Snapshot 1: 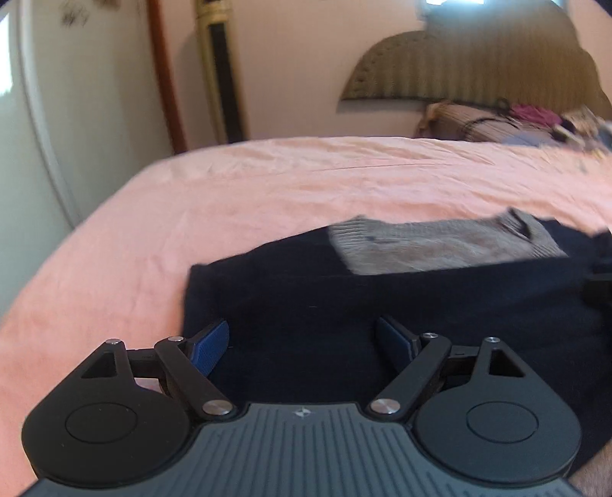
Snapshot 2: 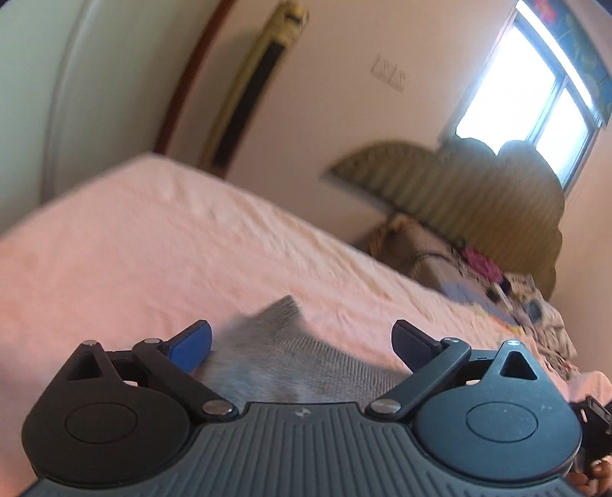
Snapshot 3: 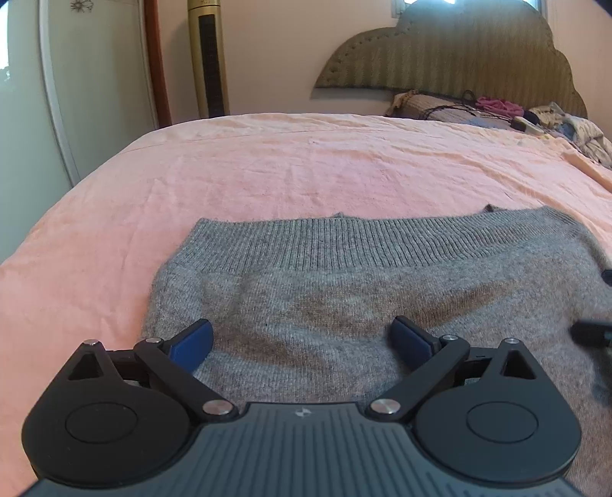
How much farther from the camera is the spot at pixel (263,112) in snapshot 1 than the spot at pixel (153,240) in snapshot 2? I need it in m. 0.816 m.
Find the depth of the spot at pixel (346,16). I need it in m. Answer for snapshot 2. Approx. 0.880 m.
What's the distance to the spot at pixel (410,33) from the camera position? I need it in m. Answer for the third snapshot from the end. Approx. 0.855 m.
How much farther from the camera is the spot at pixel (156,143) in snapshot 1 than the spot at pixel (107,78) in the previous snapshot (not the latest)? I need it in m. 0.522 m.
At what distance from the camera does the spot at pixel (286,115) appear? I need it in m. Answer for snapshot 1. Approx. 1.105 m.
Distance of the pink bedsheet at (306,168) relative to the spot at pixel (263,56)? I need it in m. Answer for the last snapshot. Approx. 1.081 m.
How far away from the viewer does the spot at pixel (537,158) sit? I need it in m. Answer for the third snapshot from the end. Approx. 0.380 m.
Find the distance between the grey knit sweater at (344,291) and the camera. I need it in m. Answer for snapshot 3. Approx. 0.154 m.
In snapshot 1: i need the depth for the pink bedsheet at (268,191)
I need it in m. Approx. 0.302 m.
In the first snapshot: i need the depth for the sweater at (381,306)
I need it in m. Approx. 0.155 m.
